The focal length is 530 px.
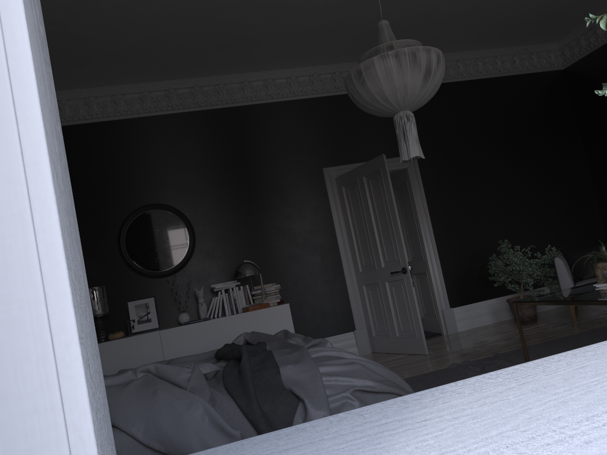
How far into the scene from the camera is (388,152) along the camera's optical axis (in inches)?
289

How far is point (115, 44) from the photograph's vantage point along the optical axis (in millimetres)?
5478

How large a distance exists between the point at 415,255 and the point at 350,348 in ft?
5.86

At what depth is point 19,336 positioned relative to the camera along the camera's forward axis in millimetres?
435

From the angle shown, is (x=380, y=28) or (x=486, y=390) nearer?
(x=486, y=390)

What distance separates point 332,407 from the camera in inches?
104

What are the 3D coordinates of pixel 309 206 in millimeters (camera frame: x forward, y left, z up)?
(6967, -75, 418)

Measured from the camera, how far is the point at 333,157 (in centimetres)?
713

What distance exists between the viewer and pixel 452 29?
269 inches

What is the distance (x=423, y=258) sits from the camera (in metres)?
7.36

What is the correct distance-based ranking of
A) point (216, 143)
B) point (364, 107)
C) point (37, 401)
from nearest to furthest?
1. point (37, 401)
2. point (364, 107)
3. point (216, 143)

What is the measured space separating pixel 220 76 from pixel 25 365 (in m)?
6.78

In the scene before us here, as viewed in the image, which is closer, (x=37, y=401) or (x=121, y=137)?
(x=37, y=401)

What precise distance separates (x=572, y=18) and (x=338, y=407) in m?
6.97

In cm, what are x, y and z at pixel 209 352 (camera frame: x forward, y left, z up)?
(408, 73, -89)

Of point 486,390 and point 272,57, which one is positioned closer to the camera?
point 486,390

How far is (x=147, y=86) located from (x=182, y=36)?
1210 mm

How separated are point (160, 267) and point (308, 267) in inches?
73.5

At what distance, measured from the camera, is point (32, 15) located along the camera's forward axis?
51 centimetres

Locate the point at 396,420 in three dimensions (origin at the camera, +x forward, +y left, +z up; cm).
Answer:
(69, -12, -24)

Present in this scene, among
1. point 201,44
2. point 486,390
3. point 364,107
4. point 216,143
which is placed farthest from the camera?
point 216,143

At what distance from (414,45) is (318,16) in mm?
2215

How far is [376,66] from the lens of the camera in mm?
3802
